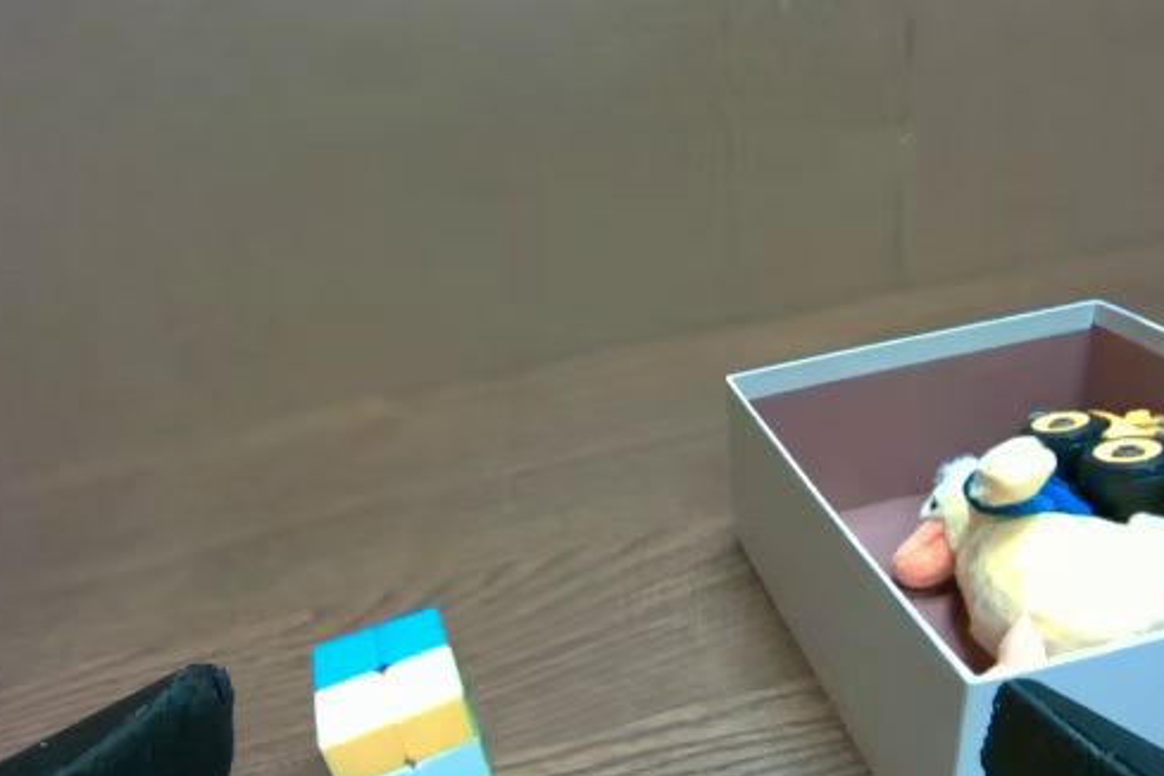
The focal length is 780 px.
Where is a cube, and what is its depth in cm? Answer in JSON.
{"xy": [398, 734], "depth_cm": 25.9}
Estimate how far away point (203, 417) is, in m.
0.589
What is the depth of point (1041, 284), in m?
0.625
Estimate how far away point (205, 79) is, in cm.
48.7
